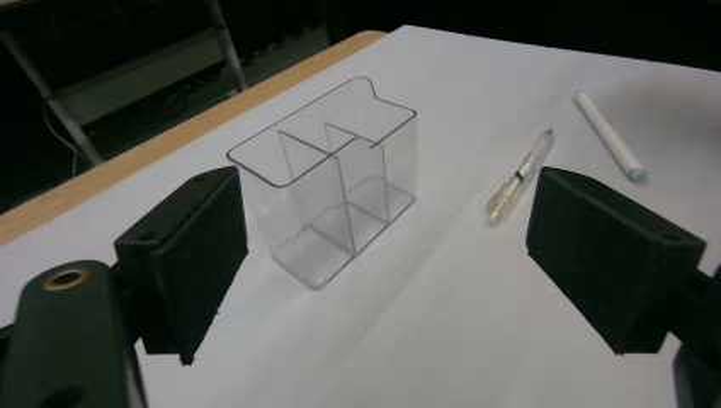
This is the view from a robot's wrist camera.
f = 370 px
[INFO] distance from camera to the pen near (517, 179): 32.6 centimeters
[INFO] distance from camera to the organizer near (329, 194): 23.4 centimeters
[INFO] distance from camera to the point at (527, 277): 26.0 centimeters
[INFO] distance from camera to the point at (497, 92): 45.3 centimeters
